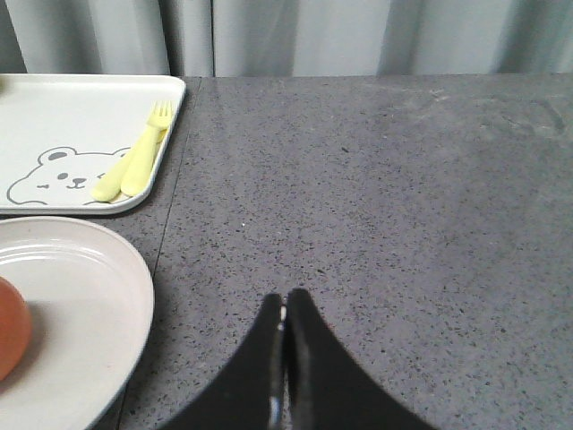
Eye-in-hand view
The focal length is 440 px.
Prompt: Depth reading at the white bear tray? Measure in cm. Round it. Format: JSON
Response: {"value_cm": 48}

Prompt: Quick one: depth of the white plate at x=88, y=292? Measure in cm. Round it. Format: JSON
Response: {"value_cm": 32}

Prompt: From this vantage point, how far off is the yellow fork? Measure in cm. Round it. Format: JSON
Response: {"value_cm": 41}

